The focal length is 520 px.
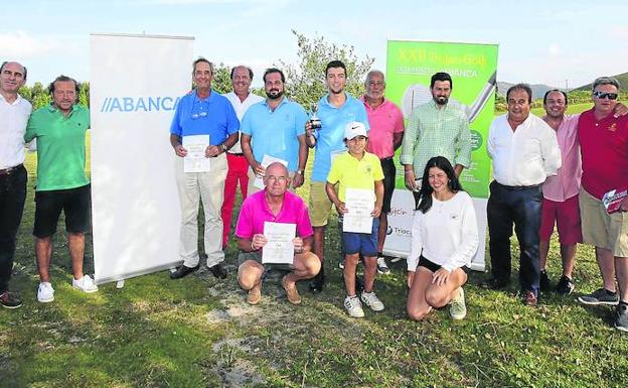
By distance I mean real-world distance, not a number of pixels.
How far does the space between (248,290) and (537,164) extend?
3.15 metres

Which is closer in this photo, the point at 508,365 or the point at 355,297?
the point at 508,365

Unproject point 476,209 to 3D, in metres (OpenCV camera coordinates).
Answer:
(1.95, 0.18, 6.28)

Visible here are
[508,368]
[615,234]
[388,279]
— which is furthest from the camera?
[388,279]

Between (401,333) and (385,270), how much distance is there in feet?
5.70

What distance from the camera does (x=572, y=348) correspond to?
426cm

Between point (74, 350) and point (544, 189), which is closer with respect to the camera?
point (74, 350)

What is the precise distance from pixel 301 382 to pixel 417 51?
13.4 feet

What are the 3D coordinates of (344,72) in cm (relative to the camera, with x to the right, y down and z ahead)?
(31, -124, 534)

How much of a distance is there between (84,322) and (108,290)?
33.0 inches

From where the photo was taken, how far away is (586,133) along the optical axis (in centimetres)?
509

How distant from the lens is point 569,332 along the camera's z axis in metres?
4.55

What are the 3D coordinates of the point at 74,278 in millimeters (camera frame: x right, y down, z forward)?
(-2551, 902, 5586)

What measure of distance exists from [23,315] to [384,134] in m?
4.01

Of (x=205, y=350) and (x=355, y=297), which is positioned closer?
(x=205, y=350)

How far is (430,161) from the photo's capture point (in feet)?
15.7

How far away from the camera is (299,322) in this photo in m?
4.76

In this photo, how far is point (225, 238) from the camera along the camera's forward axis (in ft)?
22.6

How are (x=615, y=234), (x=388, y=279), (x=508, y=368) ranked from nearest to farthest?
1. (x=508, y=368)
2. (x=615, y=234)
3. (x=388, y=279)

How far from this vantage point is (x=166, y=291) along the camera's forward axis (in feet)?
18.1

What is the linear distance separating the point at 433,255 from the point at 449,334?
74cm

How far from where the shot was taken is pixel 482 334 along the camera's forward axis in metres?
4.53

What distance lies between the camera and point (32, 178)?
1352cm
